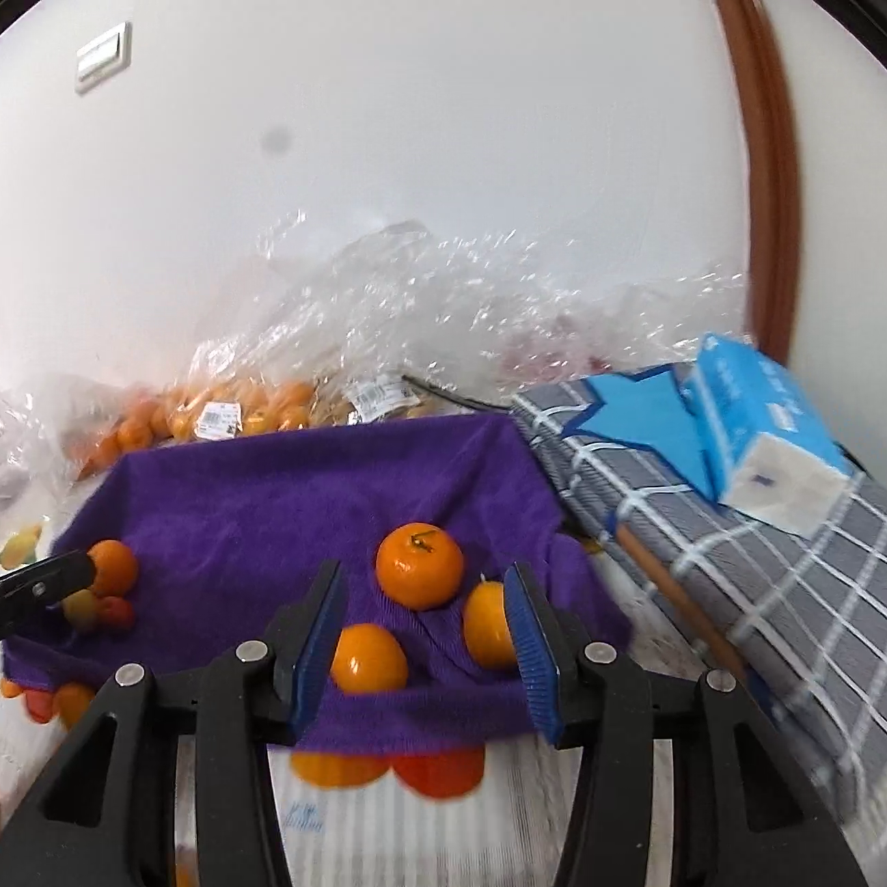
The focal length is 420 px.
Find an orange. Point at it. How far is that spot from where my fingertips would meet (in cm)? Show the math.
Where the fingertips would meet: at (429, 580), depth: about 12.9 cm
Orange: at (419, 562), depth: about 18.8 cm
Forward = object depth - fingertip depth = 18.8 - 12.9 = 5.9 cm
Right of the fingertips: about -0.4 cm
Down from the fingertips: about 0.8 cm
Total distance = sqrt(forward^2 + right^2 + down^2) = sqrt(5.9^2 + (-0.4)^2 + 0.8^2) = 6.0 cm
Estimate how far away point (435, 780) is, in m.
0.134
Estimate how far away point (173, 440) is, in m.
0.396
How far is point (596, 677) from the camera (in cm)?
6.9
